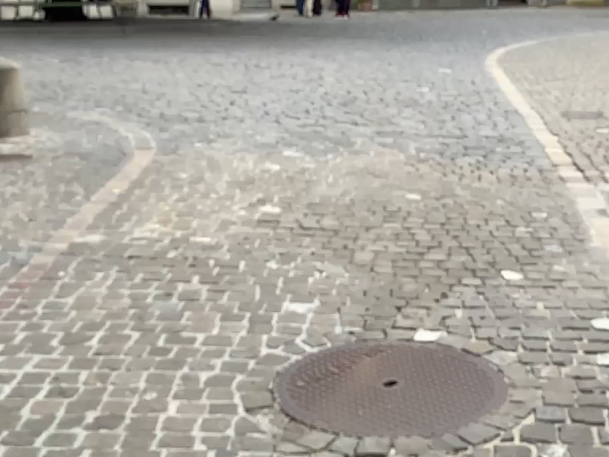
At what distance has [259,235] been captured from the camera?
4.63 metres

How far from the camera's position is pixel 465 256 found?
436 cm

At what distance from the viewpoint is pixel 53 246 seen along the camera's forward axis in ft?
14.7

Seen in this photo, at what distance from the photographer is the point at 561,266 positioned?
419 centimetres

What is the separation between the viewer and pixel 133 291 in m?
3.97

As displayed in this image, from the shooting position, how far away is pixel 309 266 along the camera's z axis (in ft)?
14.0

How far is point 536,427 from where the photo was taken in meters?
2.90

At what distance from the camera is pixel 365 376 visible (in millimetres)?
3229
